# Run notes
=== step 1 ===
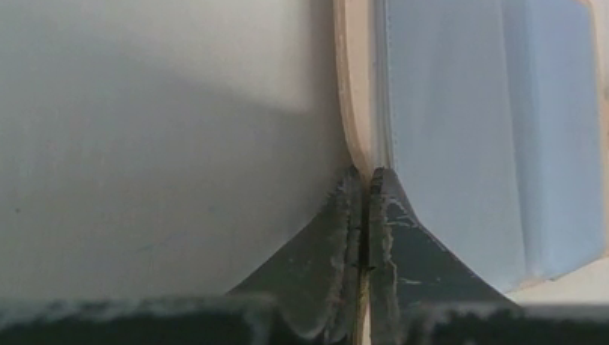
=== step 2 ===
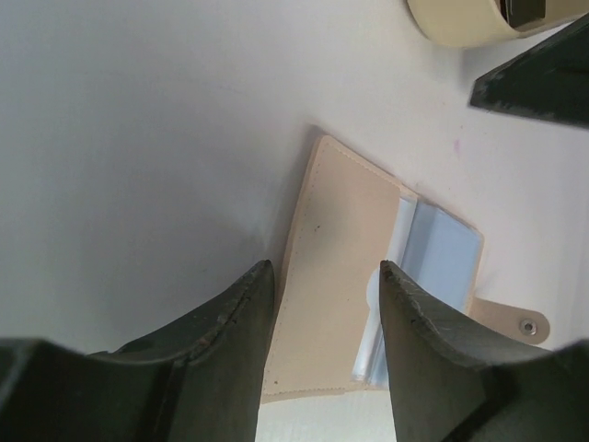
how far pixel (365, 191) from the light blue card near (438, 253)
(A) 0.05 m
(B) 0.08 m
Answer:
B
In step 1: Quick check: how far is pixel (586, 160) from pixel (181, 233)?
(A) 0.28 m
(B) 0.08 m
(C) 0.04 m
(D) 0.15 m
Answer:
D
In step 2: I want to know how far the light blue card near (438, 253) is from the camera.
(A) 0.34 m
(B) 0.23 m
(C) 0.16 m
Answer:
B
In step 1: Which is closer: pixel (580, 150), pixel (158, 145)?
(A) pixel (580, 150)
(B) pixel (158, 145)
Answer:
B
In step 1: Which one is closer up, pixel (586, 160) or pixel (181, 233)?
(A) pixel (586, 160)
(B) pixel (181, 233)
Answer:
B
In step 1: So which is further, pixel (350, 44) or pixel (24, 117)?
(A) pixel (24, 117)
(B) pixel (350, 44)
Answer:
B
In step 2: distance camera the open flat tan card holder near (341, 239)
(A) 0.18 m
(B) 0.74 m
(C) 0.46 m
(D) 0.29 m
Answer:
A
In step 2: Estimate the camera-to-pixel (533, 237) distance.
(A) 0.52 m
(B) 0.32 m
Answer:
B
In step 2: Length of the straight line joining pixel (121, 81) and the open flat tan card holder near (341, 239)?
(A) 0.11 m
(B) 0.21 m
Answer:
A
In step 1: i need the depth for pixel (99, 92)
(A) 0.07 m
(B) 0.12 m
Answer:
B
